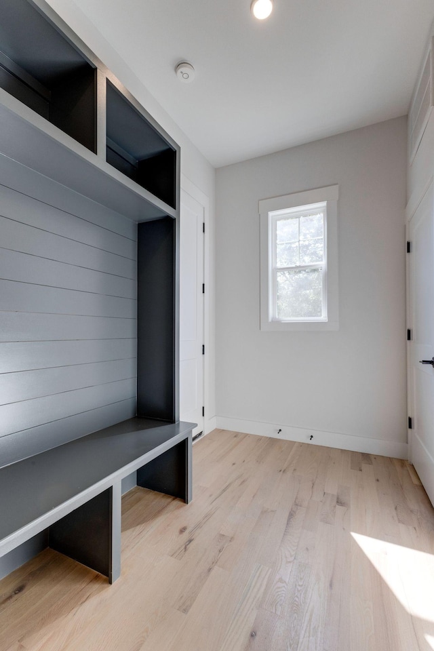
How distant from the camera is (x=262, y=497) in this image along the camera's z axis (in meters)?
2.02

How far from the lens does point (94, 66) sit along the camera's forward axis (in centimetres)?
142

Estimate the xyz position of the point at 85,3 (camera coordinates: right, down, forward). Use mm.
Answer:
(-745, -1817, 1720)

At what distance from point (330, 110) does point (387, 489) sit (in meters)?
3.00

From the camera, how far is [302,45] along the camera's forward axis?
1973 millimetres

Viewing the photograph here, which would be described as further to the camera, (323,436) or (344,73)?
(323,436)

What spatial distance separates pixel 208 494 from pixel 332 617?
1.01 metres

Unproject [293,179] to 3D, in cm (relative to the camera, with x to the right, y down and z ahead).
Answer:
(78, -149, 310)

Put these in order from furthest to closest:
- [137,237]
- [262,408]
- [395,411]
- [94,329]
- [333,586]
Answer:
[262,408], [395,411], [137,237], [94,329], [333,586]

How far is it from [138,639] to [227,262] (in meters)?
3.01

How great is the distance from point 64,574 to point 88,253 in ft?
5.27

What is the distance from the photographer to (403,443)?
2623 mm

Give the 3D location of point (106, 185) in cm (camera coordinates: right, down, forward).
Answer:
(-58, -74, 160)

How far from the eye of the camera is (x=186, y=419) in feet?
9.45

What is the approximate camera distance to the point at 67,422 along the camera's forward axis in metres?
1.64

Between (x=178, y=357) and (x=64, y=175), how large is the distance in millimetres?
1206

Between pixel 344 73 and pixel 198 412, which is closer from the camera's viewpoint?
pixel 344 73

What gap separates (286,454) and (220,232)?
2.42m

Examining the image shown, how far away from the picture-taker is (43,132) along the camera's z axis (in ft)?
3.75

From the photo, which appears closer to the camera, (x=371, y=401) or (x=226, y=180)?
(x=371, y=401)

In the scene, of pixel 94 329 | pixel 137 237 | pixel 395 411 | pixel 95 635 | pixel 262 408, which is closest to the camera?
pixel 95 635

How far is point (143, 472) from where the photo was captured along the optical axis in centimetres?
211

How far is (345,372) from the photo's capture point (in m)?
2.85
